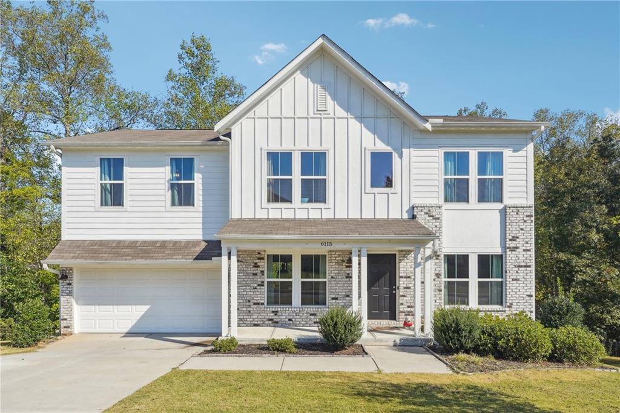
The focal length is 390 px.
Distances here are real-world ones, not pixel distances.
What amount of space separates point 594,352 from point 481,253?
3956mm

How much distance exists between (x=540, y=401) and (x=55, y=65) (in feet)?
88.9

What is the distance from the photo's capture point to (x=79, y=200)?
520 inches

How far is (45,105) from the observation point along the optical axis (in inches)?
863

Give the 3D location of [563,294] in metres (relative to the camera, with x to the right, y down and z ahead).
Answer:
(8.50, 2.95, 13.21)

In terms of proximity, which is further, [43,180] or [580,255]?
[43,180]

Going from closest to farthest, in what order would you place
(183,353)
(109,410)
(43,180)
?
(109,410) < (183,353) < (43,180)

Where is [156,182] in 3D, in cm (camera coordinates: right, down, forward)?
(-515, -80, 1325)

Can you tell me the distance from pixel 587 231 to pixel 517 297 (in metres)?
7.40

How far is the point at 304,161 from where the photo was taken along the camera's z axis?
12.7 m

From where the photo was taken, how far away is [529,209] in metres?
12.6

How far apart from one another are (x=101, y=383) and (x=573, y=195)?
20636 mm

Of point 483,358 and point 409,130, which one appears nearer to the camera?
point 483,358

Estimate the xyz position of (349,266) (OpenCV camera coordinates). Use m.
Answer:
(1.28, 1.95, 12.90)

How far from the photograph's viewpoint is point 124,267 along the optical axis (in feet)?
42.6

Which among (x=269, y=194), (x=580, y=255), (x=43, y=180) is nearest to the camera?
(x=269, y=194)

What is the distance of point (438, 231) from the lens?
12.6 meters

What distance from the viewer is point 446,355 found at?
10031 mm

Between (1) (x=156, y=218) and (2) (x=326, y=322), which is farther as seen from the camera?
(1) (x=156, y=218)

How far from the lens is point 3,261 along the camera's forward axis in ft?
46.4

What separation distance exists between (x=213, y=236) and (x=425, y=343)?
7.34 meters

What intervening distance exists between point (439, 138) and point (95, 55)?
20.4m

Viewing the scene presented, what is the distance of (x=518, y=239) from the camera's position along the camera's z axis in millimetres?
12609
